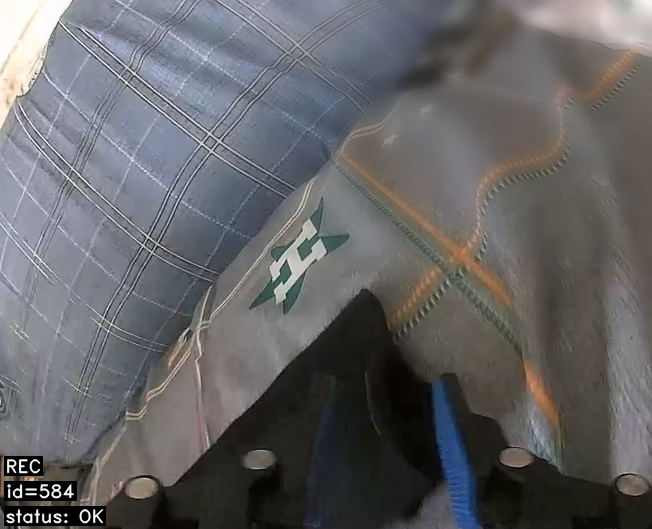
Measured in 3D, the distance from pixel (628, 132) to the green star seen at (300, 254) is 10 inches.
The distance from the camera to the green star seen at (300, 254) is 13 inches.
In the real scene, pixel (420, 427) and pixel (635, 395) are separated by 4 inches, point to point.
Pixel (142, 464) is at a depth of 15 inches.
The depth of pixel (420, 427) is 6 inches.
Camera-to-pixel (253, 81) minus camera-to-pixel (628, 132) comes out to 11 inches.
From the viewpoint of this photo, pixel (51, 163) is 18 inches away.
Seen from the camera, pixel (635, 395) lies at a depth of 4 inches.
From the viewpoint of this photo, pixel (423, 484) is 6 inches away.
